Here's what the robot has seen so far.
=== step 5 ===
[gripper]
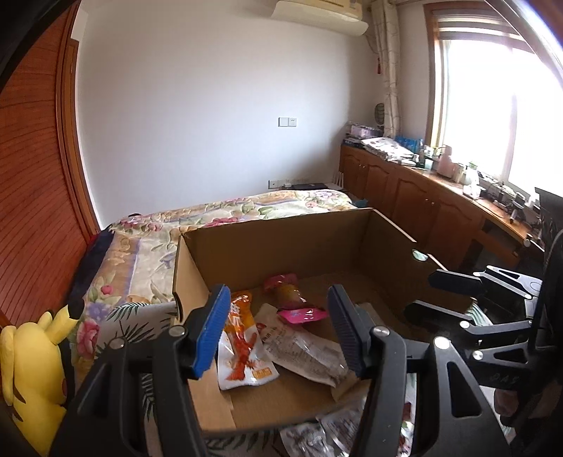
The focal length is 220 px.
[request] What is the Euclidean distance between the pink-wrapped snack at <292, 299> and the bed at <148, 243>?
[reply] approximately 32.5 inches
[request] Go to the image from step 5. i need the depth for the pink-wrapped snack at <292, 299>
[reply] approximately 11.7 inches
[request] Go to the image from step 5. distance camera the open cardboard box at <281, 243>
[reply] approximately 12.6 inches
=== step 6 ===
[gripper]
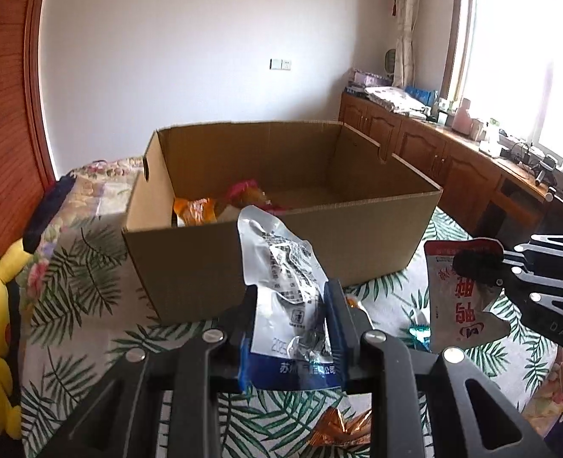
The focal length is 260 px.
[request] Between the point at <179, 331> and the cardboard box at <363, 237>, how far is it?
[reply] approximately 7.9 inches
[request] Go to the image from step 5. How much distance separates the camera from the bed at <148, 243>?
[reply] approximately 33.4 inches
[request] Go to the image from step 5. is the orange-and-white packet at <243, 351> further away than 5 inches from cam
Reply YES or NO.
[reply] YES
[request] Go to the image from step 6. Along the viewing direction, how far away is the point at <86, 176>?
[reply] approximately 35.5 inches
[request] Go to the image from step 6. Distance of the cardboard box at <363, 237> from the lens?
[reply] approximately 9.4 inches
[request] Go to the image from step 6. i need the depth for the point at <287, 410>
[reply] approximately 7.1 inches
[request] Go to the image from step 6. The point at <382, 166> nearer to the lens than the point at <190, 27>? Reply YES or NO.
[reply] YES
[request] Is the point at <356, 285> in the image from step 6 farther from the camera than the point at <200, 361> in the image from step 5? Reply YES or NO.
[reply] YES
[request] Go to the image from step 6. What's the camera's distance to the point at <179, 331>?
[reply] approximately 9.1 inches
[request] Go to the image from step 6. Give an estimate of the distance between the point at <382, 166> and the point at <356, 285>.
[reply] approximately 6.6 inches
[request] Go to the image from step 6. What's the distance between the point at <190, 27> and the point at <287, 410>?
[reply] approximately 80.9 inches
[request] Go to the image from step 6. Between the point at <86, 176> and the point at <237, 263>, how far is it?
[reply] approximately 43.6 inches
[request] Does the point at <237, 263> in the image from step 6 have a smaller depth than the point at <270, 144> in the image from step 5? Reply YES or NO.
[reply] YES
